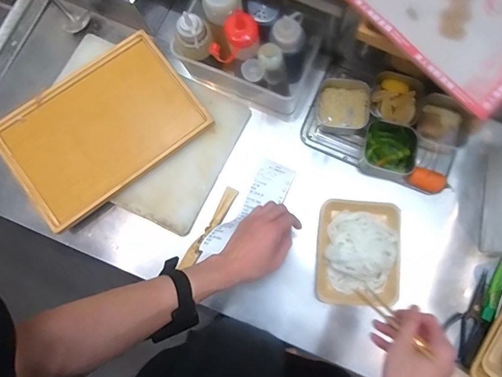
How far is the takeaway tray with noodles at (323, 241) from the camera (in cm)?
73.9
